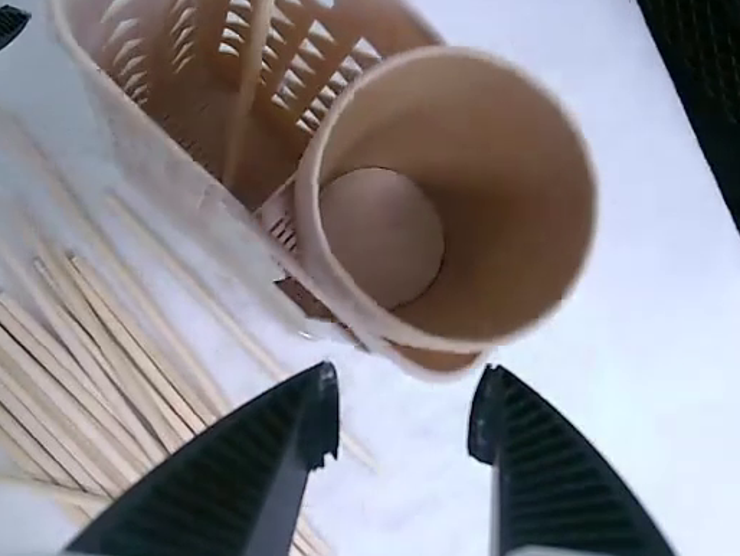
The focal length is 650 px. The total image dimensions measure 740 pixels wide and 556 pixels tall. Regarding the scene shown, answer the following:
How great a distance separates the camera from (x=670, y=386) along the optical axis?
0.436 m

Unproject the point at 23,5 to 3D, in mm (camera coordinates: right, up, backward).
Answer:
(-161, 127, -298)

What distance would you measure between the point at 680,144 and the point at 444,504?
28.7 centimetres

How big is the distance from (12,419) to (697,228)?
1.394ft

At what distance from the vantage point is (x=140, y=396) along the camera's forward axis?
11.73 inches

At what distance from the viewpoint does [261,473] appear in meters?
0.099

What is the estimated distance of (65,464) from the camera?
28.3cm

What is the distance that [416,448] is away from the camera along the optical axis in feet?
1.185

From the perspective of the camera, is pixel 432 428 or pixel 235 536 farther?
pixel 432 428

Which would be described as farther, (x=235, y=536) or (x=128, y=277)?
(x=128, y=277)

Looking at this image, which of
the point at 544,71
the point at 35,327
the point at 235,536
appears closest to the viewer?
the point at 235,536

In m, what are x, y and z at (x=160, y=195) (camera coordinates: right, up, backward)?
(-0.101, 0.040, -0.310)

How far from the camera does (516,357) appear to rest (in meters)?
0.389

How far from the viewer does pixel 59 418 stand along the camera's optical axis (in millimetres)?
283

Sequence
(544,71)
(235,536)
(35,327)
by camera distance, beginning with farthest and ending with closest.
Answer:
(544,71)
(35,327)
(235,536)

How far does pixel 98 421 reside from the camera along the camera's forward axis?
0.945ft

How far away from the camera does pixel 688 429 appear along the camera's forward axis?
44.0 cm

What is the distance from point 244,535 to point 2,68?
281 millimetres

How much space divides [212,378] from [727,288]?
1.168ft

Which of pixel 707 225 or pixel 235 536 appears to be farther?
pixel 707 225

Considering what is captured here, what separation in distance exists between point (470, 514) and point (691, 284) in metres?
0.218

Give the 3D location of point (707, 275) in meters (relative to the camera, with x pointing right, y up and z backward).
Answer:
(0.229, 0.002, -0.455)

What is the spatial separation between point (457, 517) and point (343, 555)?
69 millimetres
